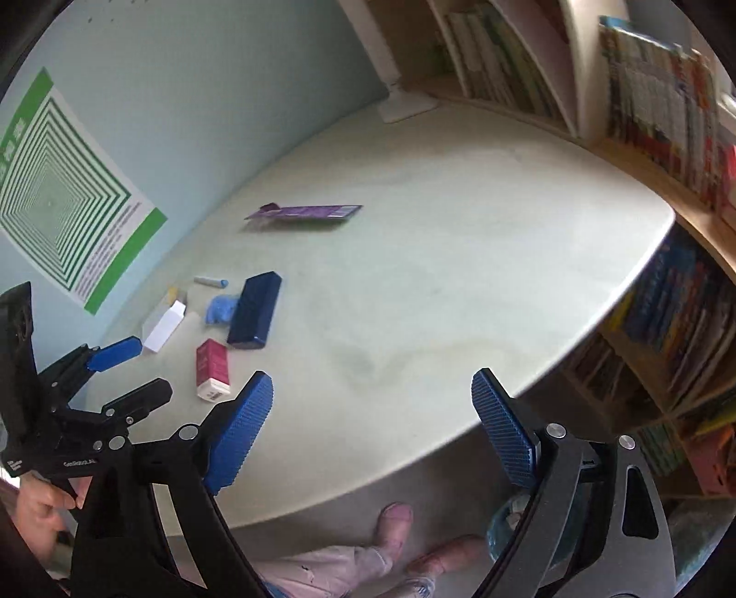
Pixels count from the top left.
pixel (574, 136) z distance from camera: 10.3 inches
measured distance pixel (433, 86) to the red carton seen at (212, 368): 27.9 inches
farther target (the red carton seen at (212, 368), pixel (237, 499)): the red carton seen at (212, 368)
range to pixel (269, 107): 20.5 inches
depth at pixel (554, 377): 29.8 inches
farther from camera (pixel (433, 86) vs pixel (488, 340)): pixel (433, 86)
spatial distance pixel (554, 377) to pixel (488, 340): 31.0 inches
